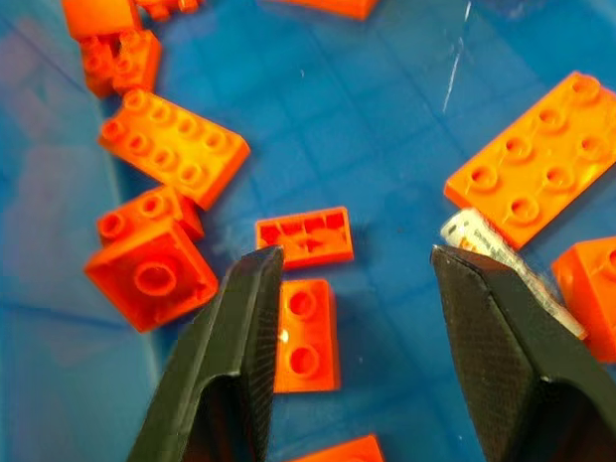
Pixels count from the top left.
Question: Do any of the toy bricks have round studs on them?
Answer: Yes, several of the bricks have round studs.

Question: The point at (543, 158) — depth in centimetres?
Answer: 13.5

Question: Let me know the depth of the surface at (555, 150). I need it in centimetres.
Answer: 13.6

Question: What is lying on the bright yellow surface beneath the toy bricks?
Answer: The surface beneath the toy bricks is blue, not yellow.

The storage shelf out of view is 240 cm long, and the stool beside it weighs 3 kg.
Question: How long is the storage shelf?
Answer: The storage shelf is 240 cm long.

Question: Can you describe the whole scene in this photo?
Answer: Several orange toy building bricks are scattered over a glossy blue surface, some showing their studs. A whitish, worn-looking stick-shaped object lies among them on the right. Two dark gripper fingers reach in from the bottom of the view.

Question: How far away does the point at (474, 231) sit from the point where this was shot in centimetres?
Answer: 12.5

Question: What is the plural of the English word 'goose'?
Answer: The plural of 'goose' is 'geese'.

